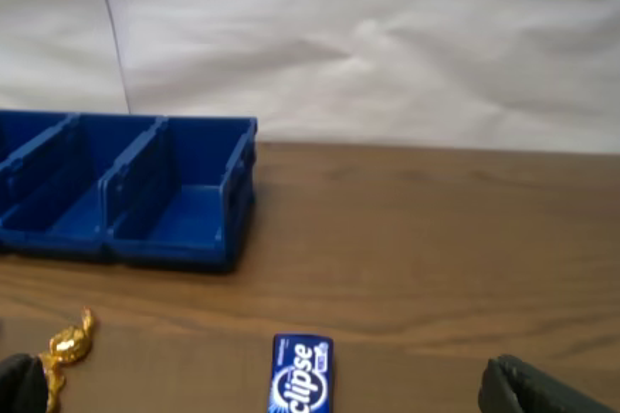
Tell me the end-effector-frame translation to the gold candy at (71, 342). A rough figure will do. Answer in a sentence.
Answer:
Move 5 inches left, 6 inches down and 6 inches forward.
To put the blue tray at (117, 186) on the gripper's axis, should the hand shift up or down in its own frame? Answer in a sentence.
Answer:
To aim directly at the blue tray at (117, 186), the end effector must shift, in its own frame, down.
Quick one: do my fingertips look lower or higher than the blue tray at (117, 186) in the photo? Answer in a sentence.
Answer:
The fingertips are lower in the photo.
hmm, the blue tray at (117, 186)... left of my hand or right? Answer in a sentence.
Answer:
Pretty sure it's left.
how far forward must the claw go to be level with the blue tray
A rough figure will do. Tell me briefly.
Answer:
About 11 inches, forward only.
